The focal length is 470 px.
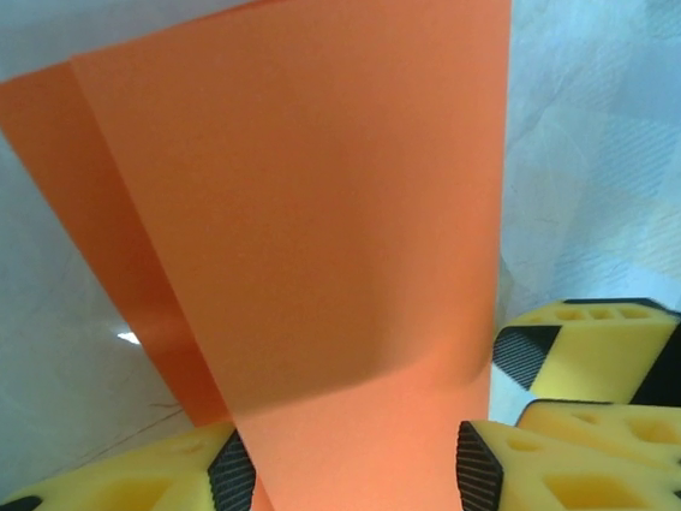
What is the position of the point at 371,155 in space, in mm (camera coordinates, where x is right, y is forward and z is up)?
(6, 87, 18)

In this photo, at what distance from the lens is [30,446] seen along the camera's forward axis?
0.073m

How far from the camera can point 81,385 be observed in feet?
0.247

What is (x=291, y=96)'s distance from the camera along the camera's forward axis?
74 mm

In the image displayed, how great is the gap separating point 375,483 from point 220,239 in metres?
0.091

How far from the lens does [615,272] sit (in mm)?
277

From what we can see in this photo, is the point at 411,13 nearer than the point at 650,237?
Yes

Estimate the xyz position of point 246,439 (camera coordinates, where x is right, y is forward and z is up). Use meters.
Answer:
(-0.019, 0.094, -0.037)

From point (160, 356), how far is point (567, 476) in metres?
0.069

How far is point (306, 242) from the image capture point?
85 millimetres

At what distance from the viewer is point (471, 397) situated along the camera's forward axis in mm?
153

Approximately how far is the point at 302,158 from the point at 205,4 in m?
0.026

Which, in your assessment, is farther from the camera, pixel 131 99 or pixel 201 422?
pixel 201 422

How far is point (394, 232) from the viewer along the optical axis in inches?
3.85

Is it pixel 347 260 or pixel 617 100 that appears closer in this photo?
pixel 347 260

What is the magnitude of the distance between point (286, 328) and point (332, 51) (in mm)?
49

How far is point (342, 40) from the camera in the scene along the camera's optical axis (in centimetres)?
7.6

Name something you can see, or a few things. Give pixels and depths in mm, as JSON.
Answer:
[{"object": "paper", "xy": [334, 217], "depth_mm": 87}]
